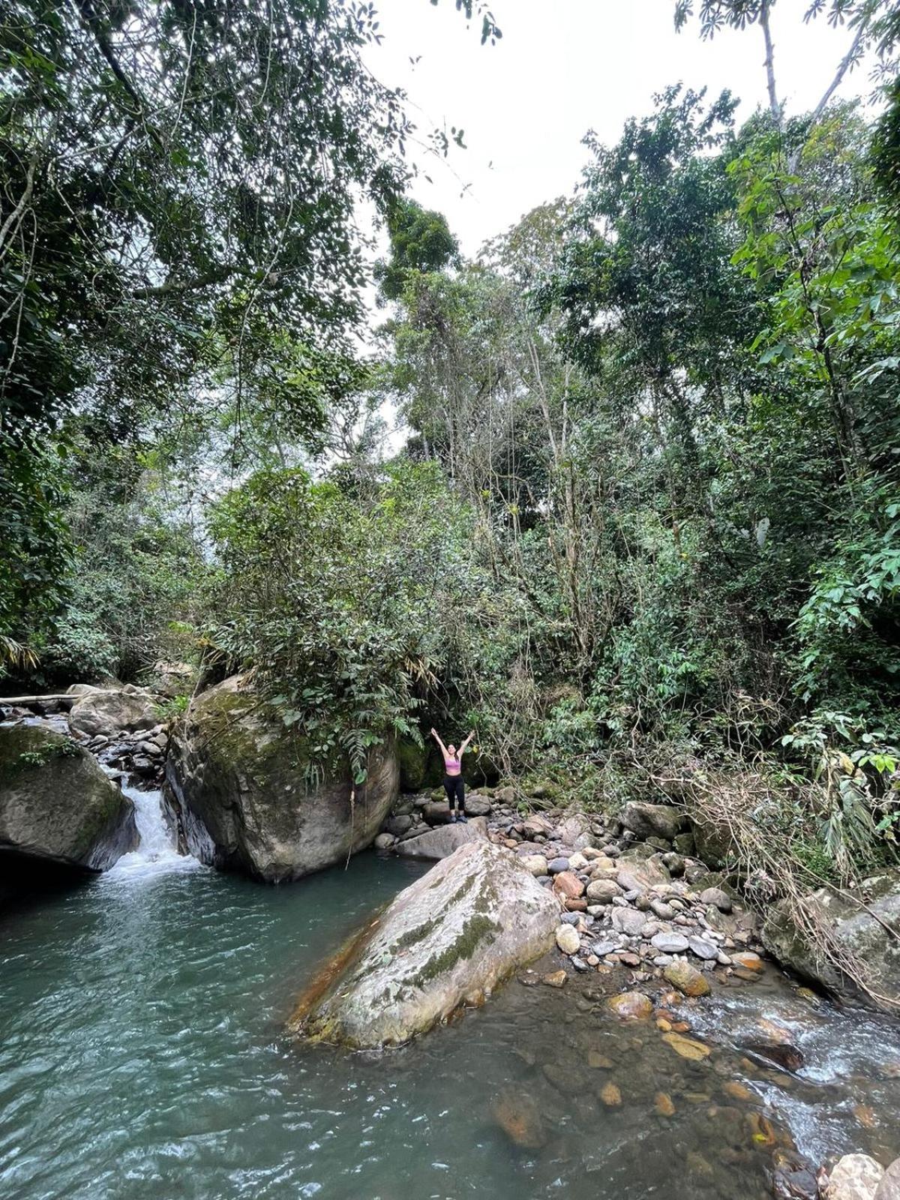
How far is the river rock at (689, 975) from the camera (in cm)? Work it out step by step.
Edge pixels: (669, 963), (708, 996)
Actual size ≈ 40.5 cm
Size in pixels = √((708 - 669)² + (996 - 963)²) = 51 px
Focal length ≈ 490 px
Distance from the camera = focal length × actual size / size in pixels = 490 × 40.5 / 51 = 389.1 cm
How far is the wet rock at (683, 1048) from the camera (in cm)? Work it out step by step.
Edge pixels: (661, 1037), (710, 1055)
Actual size ≈ 34.9 cm
Size in pixels = √((710 - 661)² + (1055 - 1037)²) = 52 px
Distance from the camera = focal length × actual size / size in pixels = 490 × 34.9 / 52 = 328.9 cm
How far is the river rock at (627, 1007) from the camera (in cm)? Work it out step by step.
Edge pixels: (607, 1005), (653, 1005)
Actual size ≈ 34.5 cm
Size in pixels = 653 - 607 = 46 px
Distance from the camera = focal length × actual size / size in pixels = 490 × 34.5 / 46 = 367.5 cm
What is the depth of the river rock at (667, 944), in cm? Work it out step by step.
Edge pixels: (650, 943), (689, 943)
Actual size ≈ 33.7 cm
Size in pixels = 689 - 650 = 39 px
Distance from the camera = focal length × actual size / size in pixels = 490 × 33.7 / 39 = 423.4 cm
